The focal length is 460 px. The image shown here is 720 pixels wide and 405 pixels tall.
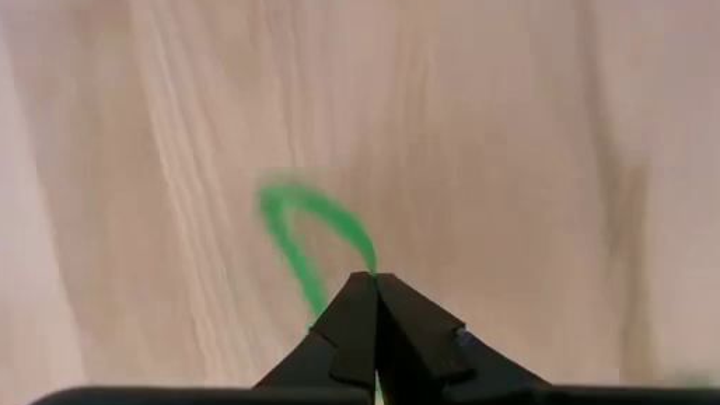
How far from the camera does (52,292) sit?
0.159 meters

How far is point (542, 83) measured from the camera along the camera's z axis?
0.471 ft

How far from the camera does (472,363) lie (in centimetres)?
6.4

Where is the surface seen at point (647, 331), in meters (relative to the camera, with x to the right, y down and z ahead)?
(0.091, 0.041, 0.146)

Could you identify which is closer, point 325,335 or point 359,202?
point 325,335

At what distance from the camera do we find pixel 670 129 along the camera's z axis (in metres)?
0.142

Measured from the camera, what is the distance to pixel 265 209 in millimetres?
152

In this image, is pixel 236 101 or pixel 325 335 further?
pixel 236 101

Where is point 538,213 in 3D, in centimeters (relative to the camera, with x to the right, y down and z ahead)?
(5.6, 0.4, 14.6)

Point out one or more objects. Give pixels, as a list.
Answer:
- green rubber band (299, 224)

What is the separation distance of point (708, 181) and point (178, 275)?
17.2 centimetres

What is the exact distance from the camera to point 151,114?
5.98 inches

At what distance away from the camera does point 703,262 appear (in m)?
0.144

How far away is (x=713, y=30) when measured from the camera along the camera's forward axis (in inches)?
5.50

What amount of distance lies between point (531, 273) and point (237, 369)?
0.344ft

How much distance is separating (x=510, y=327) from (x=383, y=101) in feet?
0.275

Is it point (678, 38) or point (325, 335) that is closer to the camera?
point (325, 335)

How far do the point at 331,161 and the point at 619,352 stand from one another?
0.364ft
